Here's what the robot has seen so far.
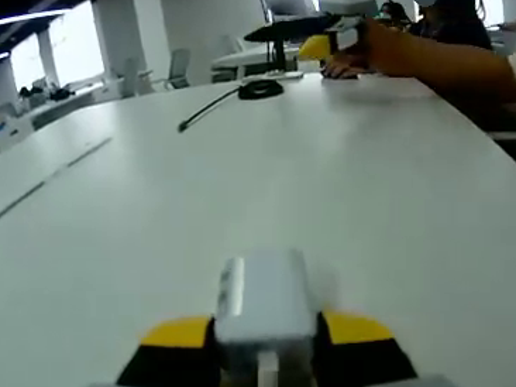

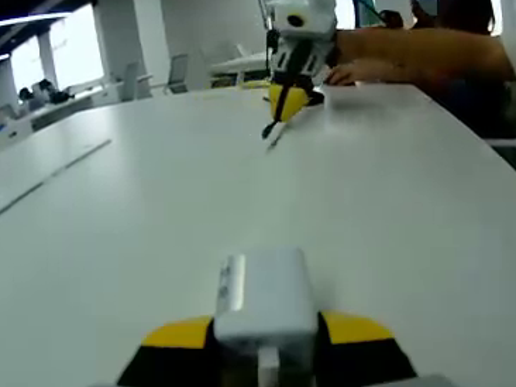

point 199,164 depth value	12.4 inches.
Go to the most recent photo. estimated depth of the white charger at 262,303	3.8 inches.
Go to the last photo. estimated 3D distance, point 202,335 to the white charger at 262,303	0.9 inches.
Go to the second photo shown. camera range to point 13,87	185.6 inches.
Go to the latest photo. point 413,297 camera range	5.0 inches.
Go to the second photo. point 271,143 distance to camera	13.6 inches.
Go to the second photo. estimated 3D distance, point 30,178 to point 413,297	20.2 inches.
